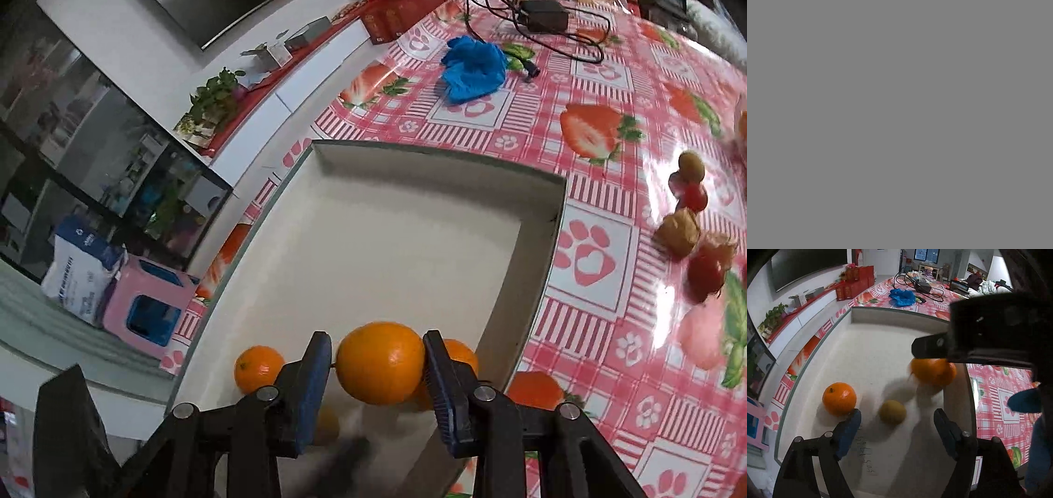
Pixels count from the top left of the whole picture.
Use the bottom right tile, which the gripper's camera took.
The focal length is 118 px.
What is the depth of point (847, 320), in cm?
20.0
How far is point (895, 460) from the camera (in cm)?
10.1
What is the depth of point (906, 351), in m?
0.18
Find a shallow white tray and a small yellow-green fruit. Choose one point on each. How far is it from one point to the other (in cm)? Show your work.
Shallow white tray: pixel (880, 318), depth ~ 21.4 cm
Small yellow-green fruit: pixel (893, 412), depth ~ 11.5 cm
Difference in the image plane ~ 15.9 cm
Depth difference = 21.4 - 11.5 = 9.9 cm
Distance = sqrt(difference in the image plane**2 + depth difference**2) = sqrt(15.9**2 + 9.9**2) = 18.7 cm
